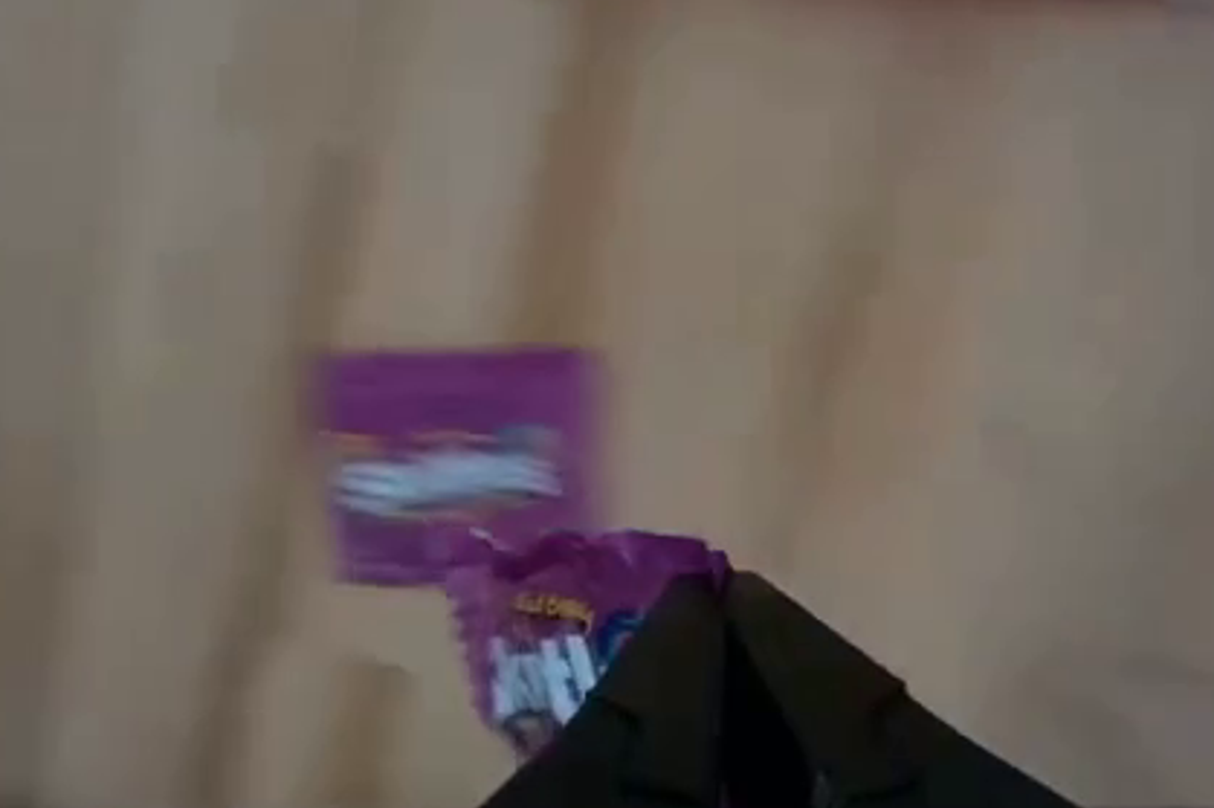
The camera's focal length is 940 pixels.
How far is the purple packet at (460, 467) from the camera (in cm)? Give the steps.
Actual size ≈ 8.0 cm
Edges: (331, 467), (592, 467)
Size in the image = 592 − 331 = 261 px
Distance from the camera = focal length × actual size / size in the image = 940 × 8.0 / 261 = 28.8 cm
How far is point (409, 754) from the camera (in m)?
0.308
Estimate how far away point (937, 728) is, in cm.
6.9
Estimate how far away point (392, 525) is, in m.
0.290
